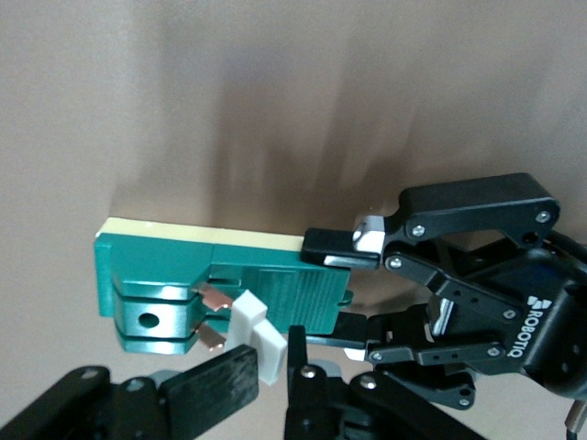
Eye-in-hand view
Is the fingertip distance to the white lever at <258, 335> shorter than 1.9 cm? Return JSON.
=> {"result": false}
